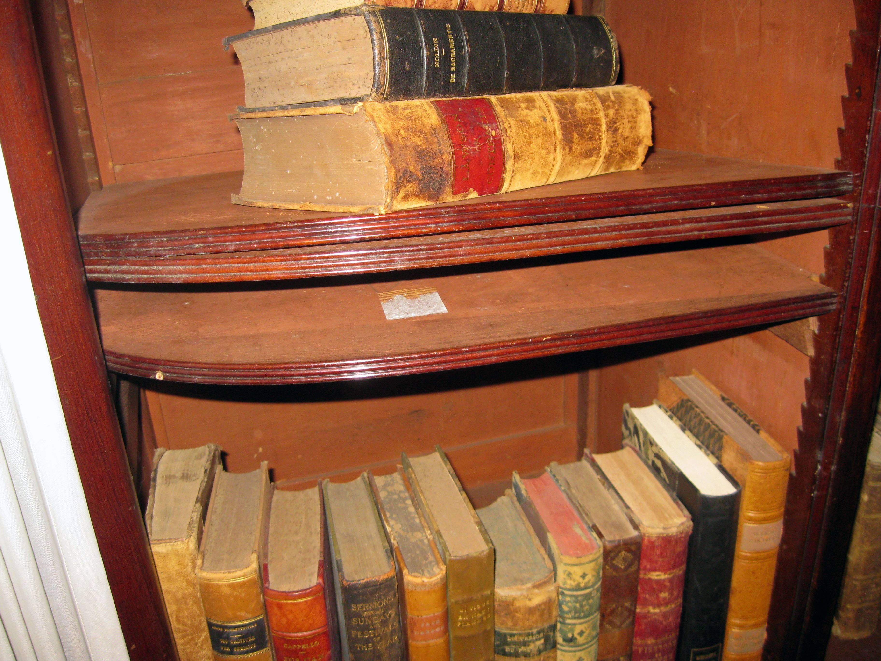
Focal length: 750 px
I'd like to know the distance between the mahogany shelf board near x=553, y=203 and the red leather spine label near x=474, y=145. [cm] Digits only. 7.9
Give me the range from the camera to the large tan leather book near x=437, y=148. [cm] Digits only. 56.4
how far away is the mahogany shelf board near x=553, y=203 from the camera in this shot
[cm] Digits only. 56.3
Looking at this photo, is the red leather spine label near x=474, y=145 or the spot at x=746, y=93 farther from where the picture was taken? spot at x=746, y=93
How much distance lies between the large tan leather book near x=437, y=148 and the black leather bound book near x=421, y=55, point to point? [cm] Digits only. 7.2
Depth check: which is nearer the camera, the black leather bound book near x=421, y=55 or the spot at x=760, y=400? black leather bound book near x=421, y=55
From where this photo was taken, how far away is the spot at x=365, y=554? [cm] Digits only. 69.1
